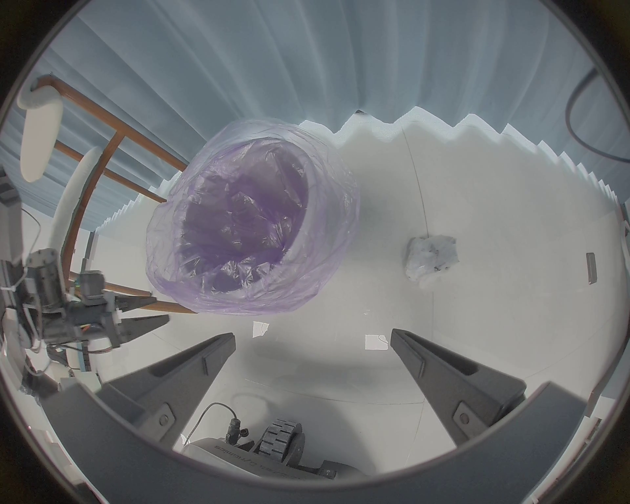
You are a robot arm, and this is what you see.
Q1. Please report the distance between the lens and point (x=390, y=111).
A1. about 36.3 cm

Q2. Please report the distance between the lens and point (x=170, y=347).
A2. about 46.7 cm

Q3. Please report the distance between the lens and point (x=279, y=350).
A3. about 36.8 cm

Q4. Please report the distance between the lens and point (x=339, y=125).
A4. about 42.3 cm

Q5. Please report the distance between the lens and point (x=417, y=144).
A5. about 39.0 cm

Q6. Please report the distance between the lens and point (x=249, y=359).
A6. about 38.0 cm

